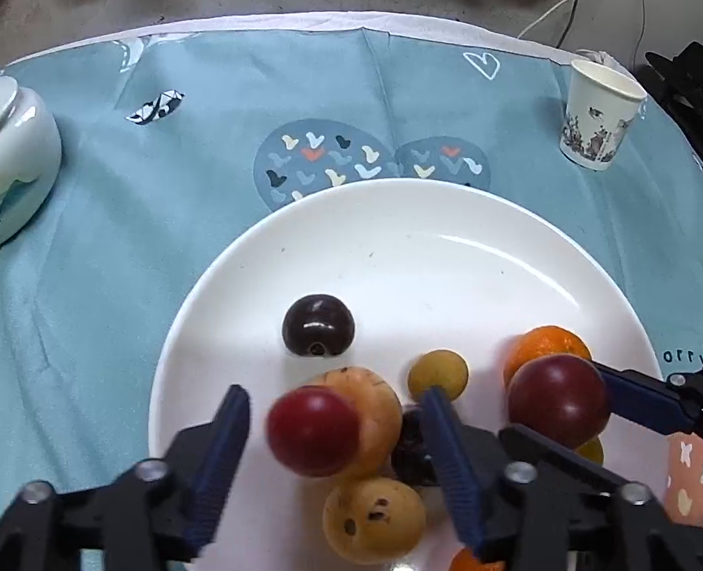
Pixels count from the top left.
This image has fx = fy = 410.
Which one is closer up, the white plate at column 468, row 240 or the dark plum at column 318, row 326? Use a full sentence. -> From the camera's viewpoint, the closer of the white plate at column 468, row 240 and the dark plum at column 318, row 326 is the dark plum.
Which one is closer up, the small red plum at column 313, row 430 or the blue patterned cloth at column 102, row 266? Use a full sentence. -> From the camera's viewpoint, the closer of the small red plum at column 313, row 430 and the blue patterned cloth at column 102, row 266 is the small red plum.
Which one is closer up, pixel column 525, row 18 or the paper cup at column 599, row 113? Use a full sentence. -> From the camera's viewpoint, the closer of pixel column 525, row 18 and the paper cup at column 599, row 113 is the paper cup at column 599, row 113.
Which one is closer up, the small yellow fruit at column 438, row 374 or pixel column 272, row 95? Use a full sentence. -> From the camera's viewpoint, the closer of the small yellow fruit at column 438, row 374 and pixel column 272, row 95 is the small yellow fruit at column 438, row 374.
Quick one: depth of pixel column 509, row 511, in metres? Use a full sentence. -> The distance between the lens and pixel column 509, row 511 is 0.067 metres.
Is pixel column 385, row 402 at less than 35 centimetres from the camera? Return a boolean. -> True
